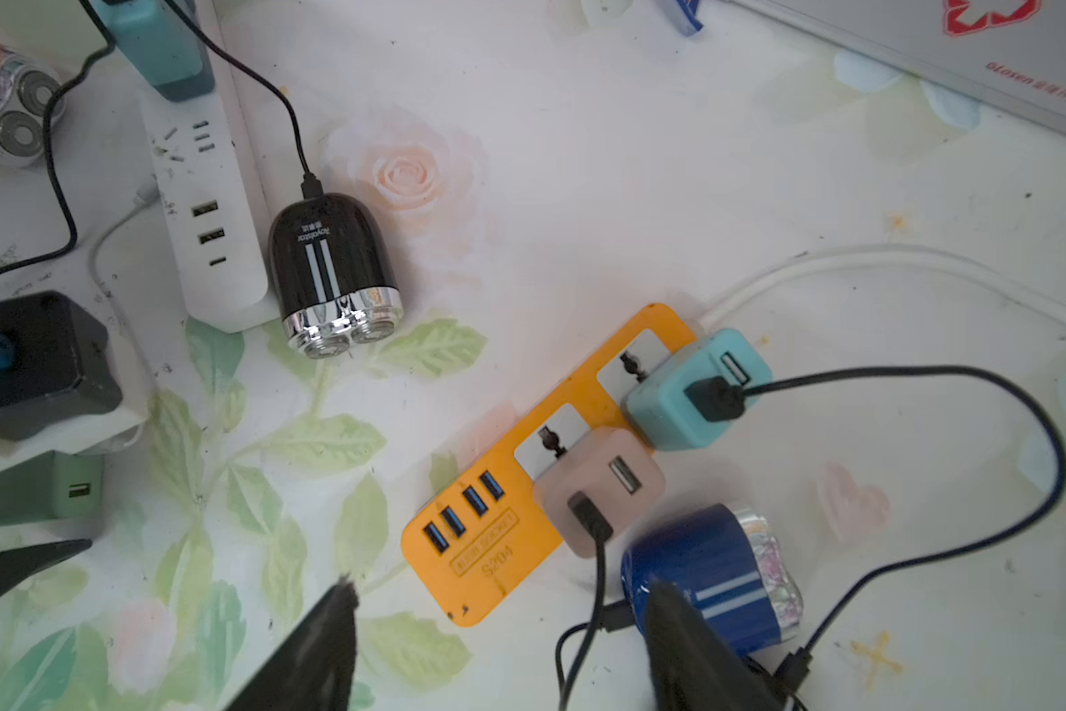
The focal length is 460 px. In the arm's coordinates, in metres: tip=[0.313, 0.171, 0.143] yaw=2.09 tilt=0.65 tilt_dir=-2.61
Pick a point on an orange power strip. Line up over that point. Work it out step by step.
Orange power strip: pixel (475, 543)
Where the gripper would land: (504, 514)
Error right in the picture ~ -0.012 m
Error up in the picture ~ -0.011 m
Picture right, in the arm's axes = (cos(yaw), sin(yaw)) = (cos(2.09), sin(2.09)) = (-0.496, 0.868)
Picture up, in the arm's axes = (-sin(yaw), cos(yaw)) = (-0.868, -0.496)
Move = error right * picture right + error up * picture up = -0.012 * (-0.496, 0.868) + (-0.011) * (-0.868, -0.496) = (0.015, -0.005) m
Target = tip + move = (0.313, 0.171) + (0.015, -0.005) = (0.328, 0.166) m
Length of the move = sqrt(0.015**2 + (-0.005)**2) = 0.016 m
Lined up already (within 0.02 m)? 0.016 < 0.02, so yes
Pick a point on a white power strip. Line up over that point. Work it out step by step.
White power strip: pixel (208, 198)
Where the gripper would land: (504, 514)
Error right in the picture ~ -0.148 m
Error up in the picture ~ 0.138 m
Picture right, in the arm's axes = (cos(yaw), sin(yaw)) = (cos(2.09), sin(2.09)) = (-0.496, 0.868)
Picture up, in the arm's axes = (-sin(yaw), cos(yaw)) = (-0.868, -0.496)
Move = error right * picture right + error up * picture up = -0.148 * (-0.496, 0.868) + 0.138 * (-0.868, -0.496) = (-0.046, -0.197) m
Target = tip + move = (0.313, 0.171) + (-0.046, -0.197) = (0.267, -0.026) m
Length of the move = sqrt((-0.046)**2 + (-0.197)**2) = 0.202 m
Lined up already (within 0.02 m)? 0.202 >= 0.02, so no
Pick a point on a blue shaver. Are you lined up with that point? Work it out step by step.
Blue shaver: pixel (707, 571)
Where the gripper would land: (504, 514)
Error right in the picture ~ 0.087 m
Error up in the picture ~ -0.021 m
Picture right, in the arm's axes = (cos(yaw), sin(yaw)) = (cos(2.09), sin(2.09)) = (-0.496, 0.868)
Picture up, in the arm's axes = (-sin(yaw), cos(yaw)) = (-0.868, -0.496)
Move = error right * picture right + error up * picture up = 0.087 * (-0.496, 0.868) + (-0.021) * (-0.868, -0.496) = (-0.025, 0.086) m
Target = tip + move = (0.313, 0.171) + (-0.025, 0.086) = (0.288, 0.257) m
Length of the move = sqrt((-0.025)**2 + 0.086**2) = 0.090 m
Lined up (within 0.02 m)? 0.090 >= 0.02, so no
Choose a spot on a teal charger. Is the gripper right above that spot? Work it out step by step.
Teal charger: pixel (144, 8)
Where the gripper would land: (504, 514)
Error right in the picture ~ -0.153 m
Error up in the picture ~ 0.194 m
Picture right, in the arm's axes = (cos(yaw), sin(yaw)) = (cos(2.09), sin(2.09)) = (-0.496, 0.868)
Picture up, in the arm's axes = (-sin(yaw), cos(yaw)) = (-0.868, -0.496)
Move = error right * picture right + error up * picture up = -0.153 * (-0.496, 0.868) + 0.194 * (-0.868, -0.496) = (-0.093, -0.229) m
Target = tip + move = (0.313, 0.171) + (-0.093, -0.229) = (0.220, -0.058) m
Length of the move = sqrt((-0.093)**2 + (-0.229)**2) = 0.247 m
Lined up (within 0.02 m)? 0.247 >= 0.02, so no
